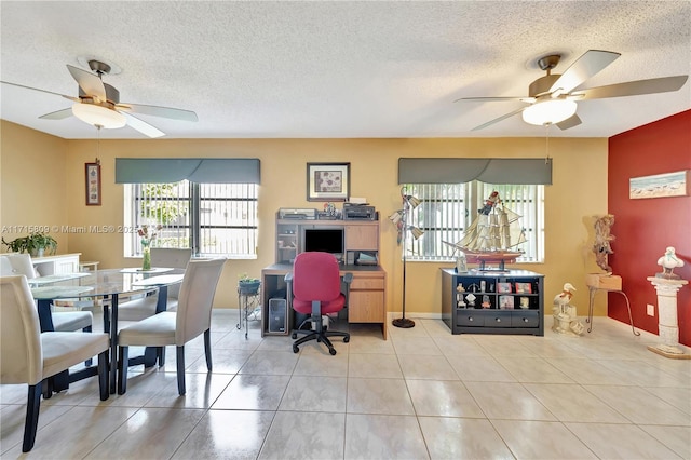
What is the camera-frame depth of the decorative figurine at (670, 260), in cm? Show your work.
Opposite edges: (670, 246), (670, 278)
True size across the view ~ 32.3 cm
Apparent size = 278 - 246 = 32 px
Focal length ~ 280 px
Distance = focal length * true size / apparent size = 280 * 32.3 / 32 = 282.6 cm
